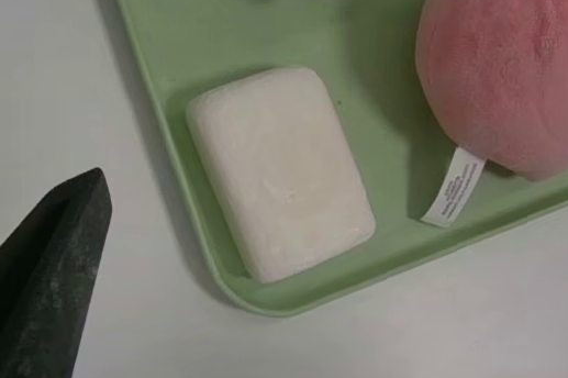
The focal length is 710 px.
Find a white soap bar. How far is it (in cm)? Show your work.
Pixel: (275, 151)
Opposite edges: (246, 79), (320, 262)
Apparent size = sqrt((320 - 246)**2 + (262 - 79)**2) = 197 px
Physical size ~ 8.5 cm
Distance = focal length * physical size / apparent size = 710 * 8.5 / 197 = 30.6 cm
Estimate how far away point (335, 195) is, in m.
0.312
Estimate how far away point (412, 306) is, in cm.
35.3
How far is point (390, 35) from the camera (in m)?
0.357
